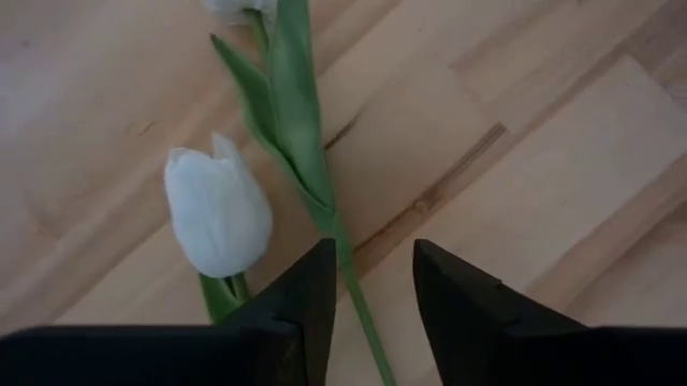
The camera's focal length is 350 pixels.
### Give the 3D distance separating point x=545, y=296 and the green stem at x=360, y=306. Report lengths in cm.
7.0 centimetres

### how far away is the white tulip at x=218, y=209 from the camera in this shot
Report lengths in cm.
11.8 centimetres

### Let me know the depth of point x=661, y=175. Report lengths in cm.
12.6 centimetres

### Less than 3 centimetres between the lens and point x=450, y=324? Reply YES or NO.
NO

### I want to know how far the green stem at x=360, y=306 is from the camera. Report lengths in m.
0.134 metres

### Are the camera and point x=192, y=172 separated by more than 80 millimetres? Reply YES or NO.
YES

